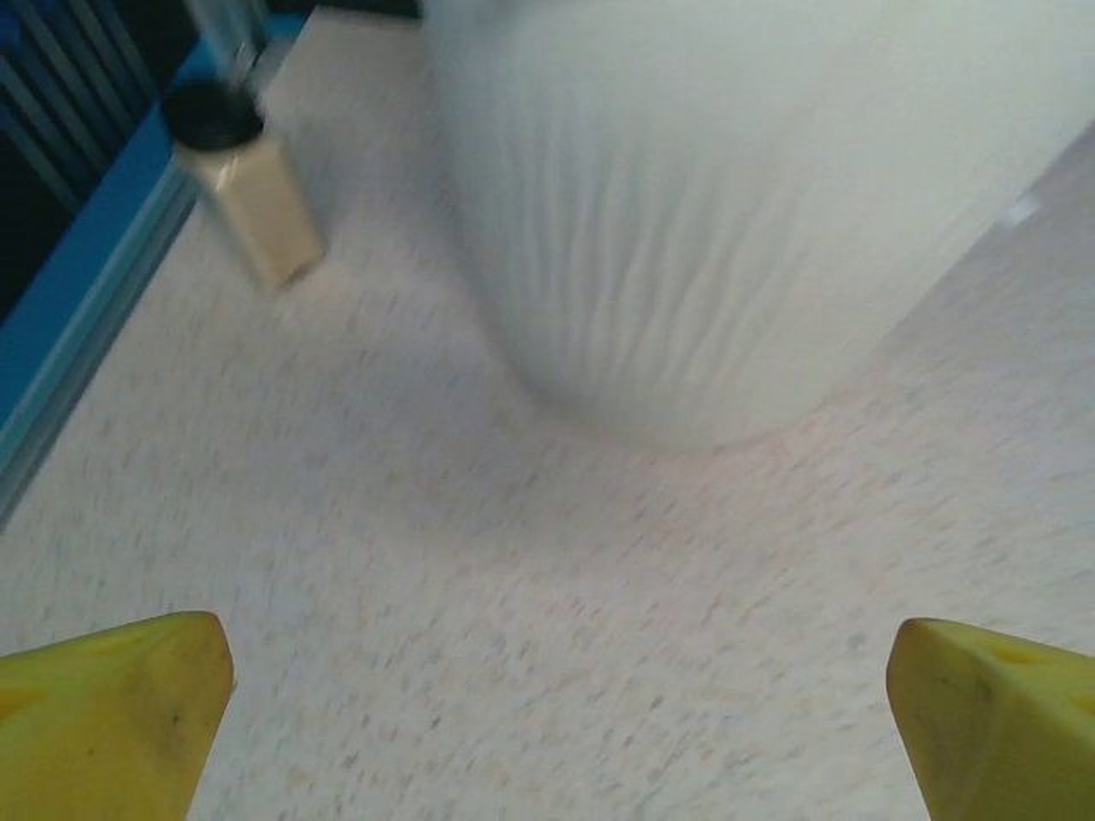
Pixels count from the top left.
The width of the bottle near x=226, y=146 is 0.04 metres.
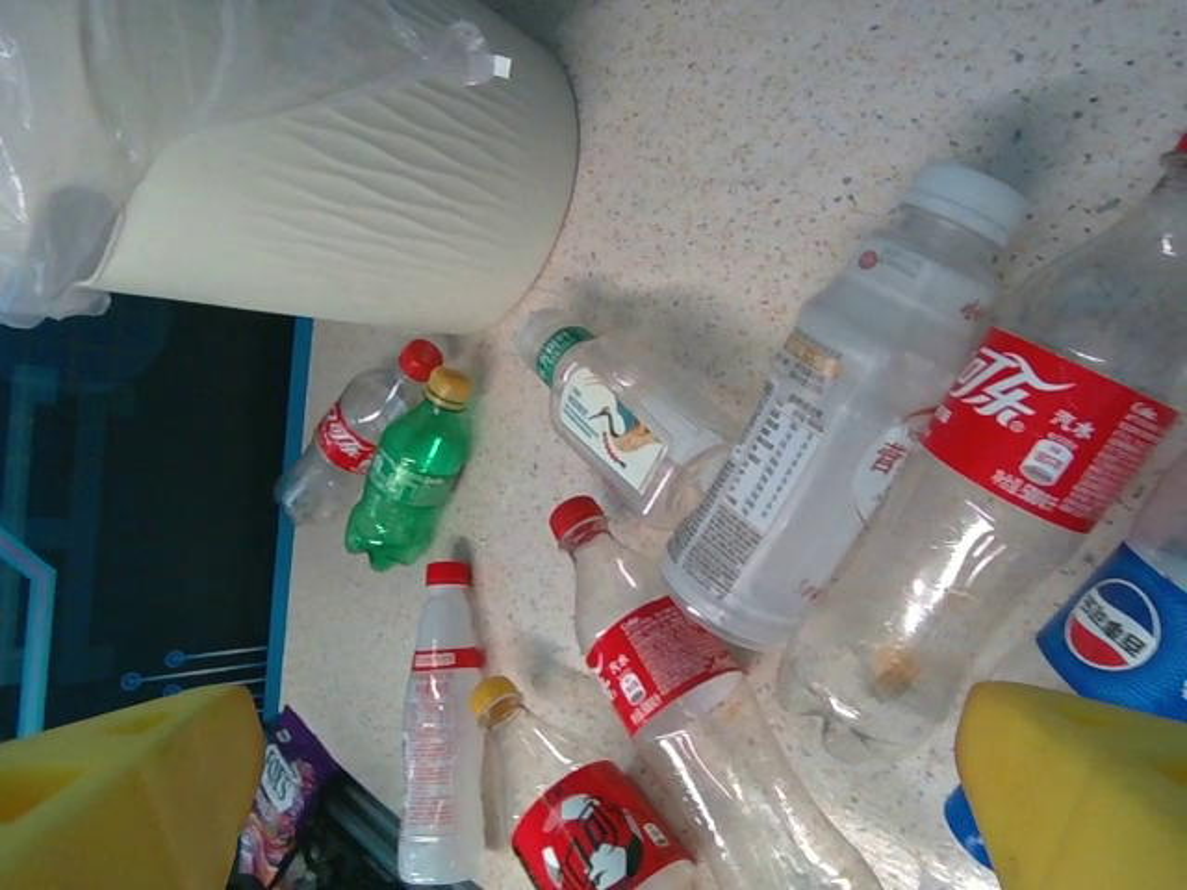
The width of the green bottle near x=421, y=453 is 0.06 metres.
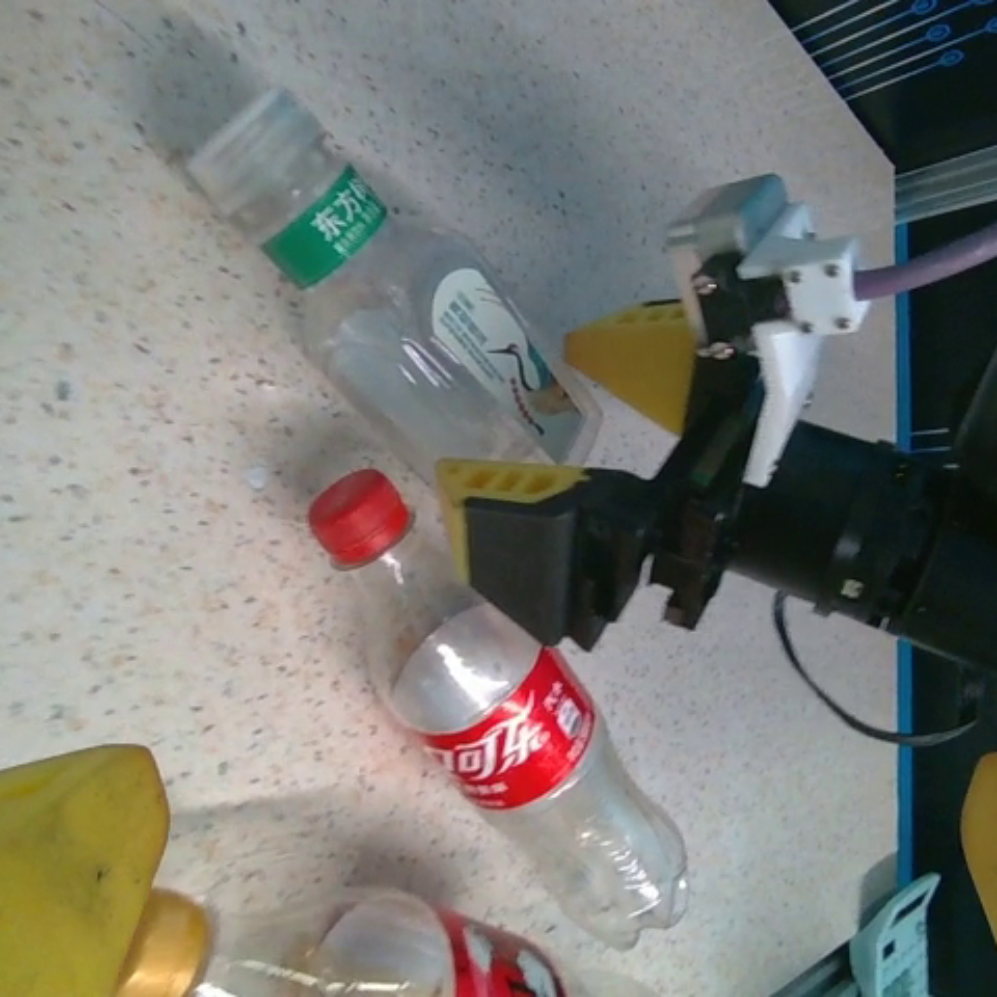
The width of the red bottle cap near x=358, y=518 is 0.03 metres.
